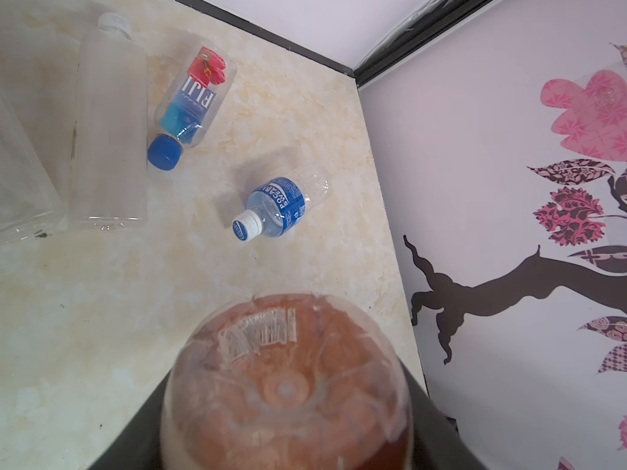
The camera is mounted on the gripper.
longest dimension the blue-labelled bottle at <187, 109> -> 15.6 cm
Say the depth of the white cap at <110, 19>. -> 30.1 cm
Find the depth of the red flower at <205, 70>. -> 34.6 cm
